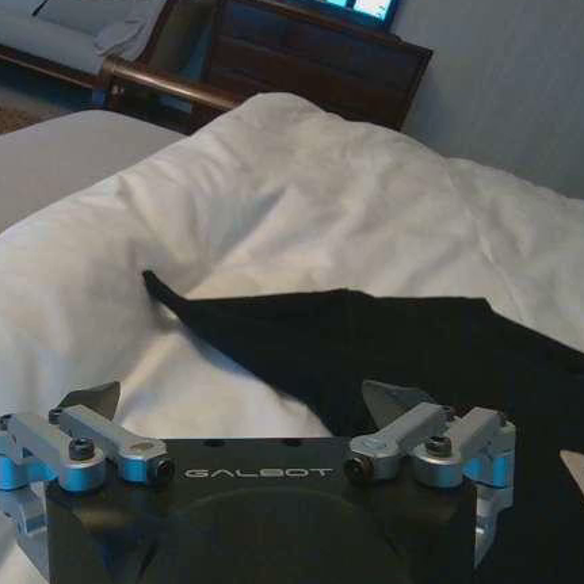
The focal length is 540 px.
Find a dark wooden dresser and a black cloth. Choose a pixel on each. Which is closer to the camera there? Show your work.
Dark wooden dresser: pixel (351, 69), depth ≈ 280.4 cm
Black cloth: pixel (312, 343), depth ≈ 40.3 cm
Compare the depths: 40.3 < 280.4
Answer: black cloth
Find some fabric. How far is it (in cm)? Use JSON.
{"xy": [297, 198], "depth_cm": 69.4}
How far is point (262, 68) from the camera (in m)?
2.902
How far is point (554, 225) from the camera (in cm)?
99.5
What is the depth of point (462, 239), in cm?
74.5
